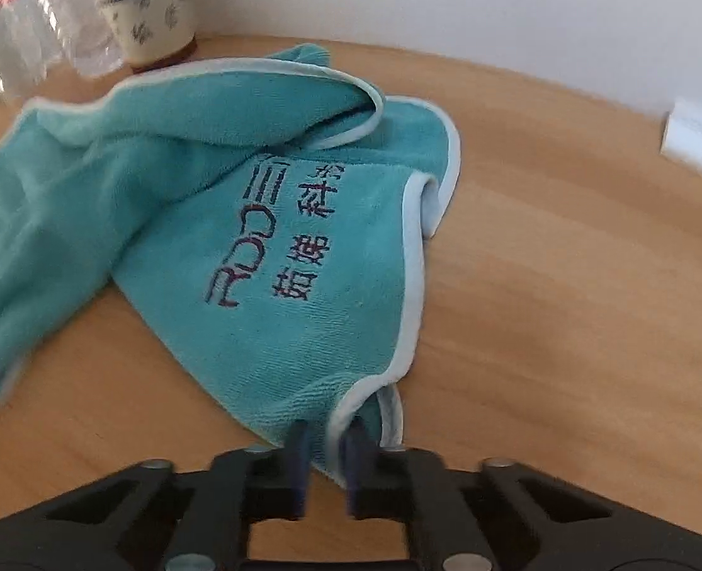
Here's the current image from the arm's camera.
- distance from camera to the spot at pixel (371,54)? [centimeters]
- 32.8 cm
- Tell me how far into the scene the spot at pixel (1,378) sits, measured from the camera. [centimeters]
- 20.3 cm
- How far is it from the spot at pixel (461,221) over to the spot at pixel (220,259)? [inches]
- 4.8 in
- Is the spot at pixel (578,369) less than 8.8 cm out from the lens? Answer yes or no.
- No
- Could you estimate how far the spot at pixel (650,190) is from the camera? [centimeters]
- 22.8 cm
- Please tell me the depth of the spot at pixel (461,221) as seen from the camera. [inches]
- 8.9 in
